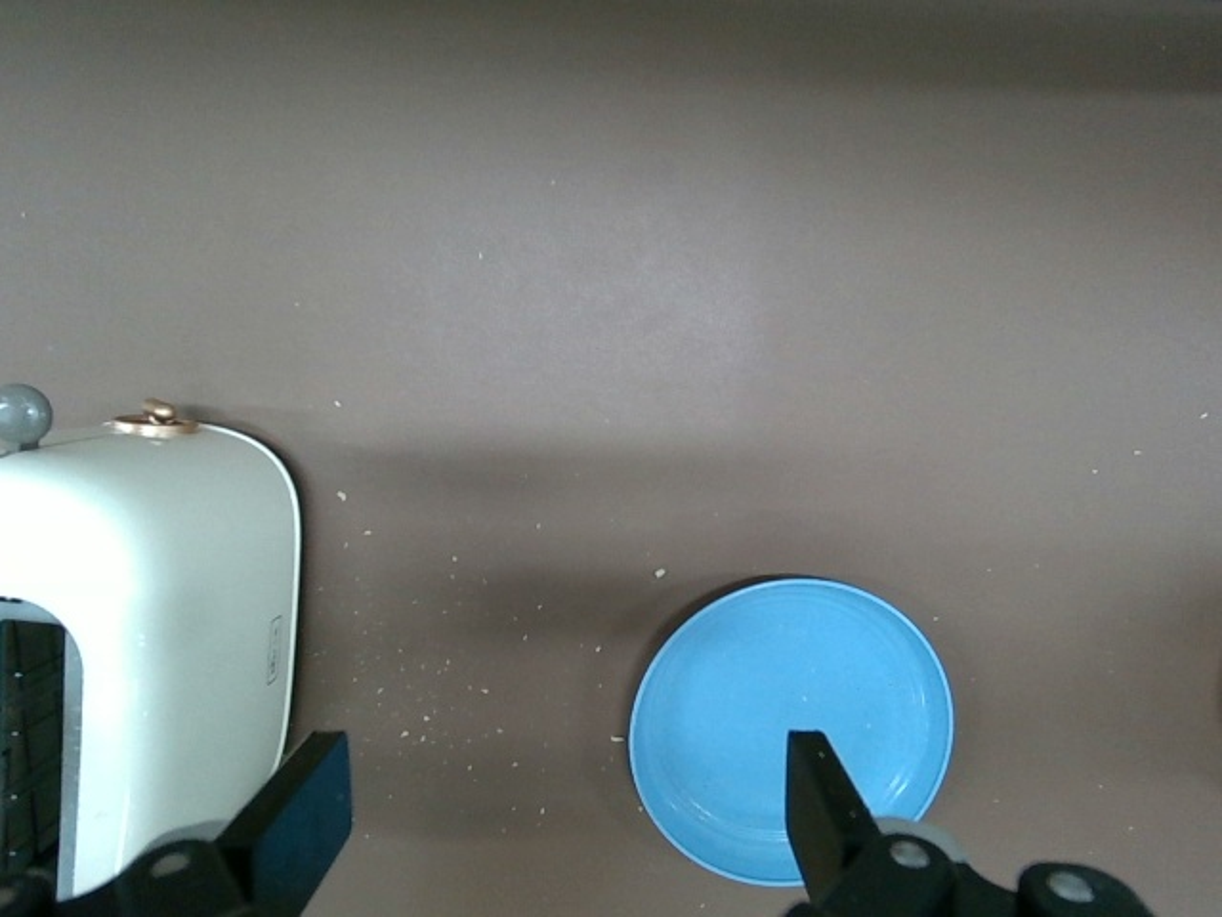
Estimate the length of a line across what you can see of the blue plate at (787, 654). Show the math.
Real size ≈ 19.9 cm
Edges: (644, 805), (931, 645)
Apparent size = √((931 − 644)² + (805 − 645)²) = 329 px
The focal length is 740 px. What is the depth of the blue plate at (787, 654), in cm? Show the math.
Distance from the camera = focal length × real size / apparent size = 740 × 19.9 / 329 = 44.8 cm
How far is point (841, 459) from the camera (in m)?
0.45
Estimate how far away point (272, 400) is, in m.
0.43
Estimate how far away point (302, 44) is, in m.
0.41
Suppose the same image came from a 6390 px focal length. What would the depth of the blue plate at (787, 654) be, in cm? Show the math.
Distance from the camera = focal length × real size / apparent size = 6390 × 19.9 / 329 = 386.5 cm
